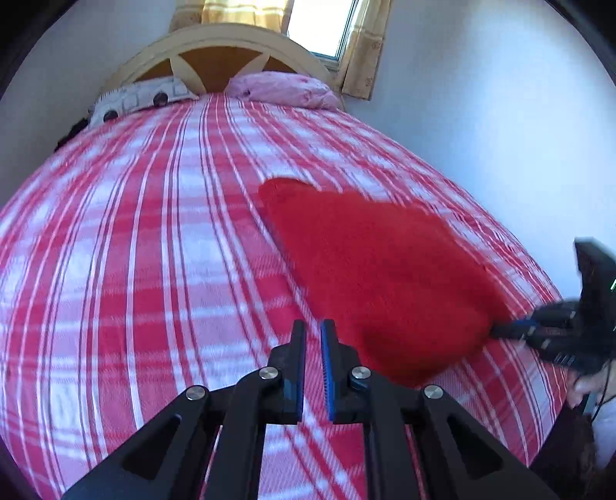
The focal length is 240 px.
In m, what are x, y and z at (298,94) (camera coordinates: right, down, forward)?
(-0.057, -0.875, 0.985)

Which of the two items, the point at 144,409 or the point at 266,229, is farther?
the point at 266,229

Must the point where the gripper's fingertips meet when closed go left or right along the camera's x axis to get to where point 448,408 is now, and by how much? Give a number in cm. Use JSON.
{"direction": "right", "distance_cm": 4.4}

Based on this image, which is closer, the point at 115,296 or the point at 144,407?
the point at 144,407

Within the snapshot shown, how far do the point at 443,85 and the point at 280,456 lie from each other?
211.3cm

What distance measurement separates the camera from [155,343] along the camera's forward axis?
0.521 ft

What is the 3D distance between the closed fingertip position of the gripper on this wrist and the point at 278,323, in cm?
8.0

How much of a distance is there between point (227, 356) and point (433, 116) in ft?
6.53

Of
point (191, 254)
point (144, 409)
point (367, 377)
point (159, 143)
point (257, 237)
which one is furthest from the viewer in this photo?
point (159, 143)

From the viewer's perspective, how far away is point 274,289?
0.753ft

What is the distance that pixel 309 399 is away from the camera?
16.1cm

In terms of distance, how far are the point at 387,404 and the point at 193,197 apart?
0.35m

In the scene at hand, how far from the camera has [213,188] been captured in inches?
13.29

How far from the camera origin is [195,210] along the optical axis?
0.29 metres

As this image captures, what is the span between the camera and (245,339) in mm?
186

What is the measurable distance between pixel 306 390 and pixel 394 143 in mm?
1008

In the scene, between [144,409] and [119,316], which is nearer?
[144,409]

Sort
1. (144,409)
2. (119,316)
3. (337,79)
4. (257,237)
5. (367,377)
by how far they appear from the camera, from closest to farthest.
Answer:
(367,377) < (144,409) < (119,316) < (257,237) < (337,79)

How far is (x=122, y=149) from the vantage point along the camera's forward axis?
1.365 ft

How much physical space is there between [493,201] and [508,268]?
44.54 inches

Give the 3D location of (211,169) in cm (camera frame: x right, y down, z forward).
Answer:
(-18.0, -17.5, 38.2)

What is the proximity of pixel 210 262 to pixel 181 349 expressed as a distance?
101mm

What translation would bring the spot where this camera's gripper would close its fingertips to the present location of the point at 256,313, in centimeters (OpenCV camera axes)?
(-4.8, 0.9, 7.5)

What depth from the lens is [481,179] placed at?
1.17 m

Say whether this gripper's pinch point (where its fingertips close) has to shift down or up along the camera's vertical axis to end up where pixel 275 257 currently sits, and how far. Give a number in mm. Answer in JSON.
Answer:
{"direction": "up", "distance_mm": 43}

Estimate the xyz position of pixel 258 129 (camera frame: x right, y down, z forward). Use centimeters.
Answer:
(-15.3, -40.2, 60.7)

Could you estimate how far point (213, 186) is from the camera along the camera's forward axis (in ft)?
1.12
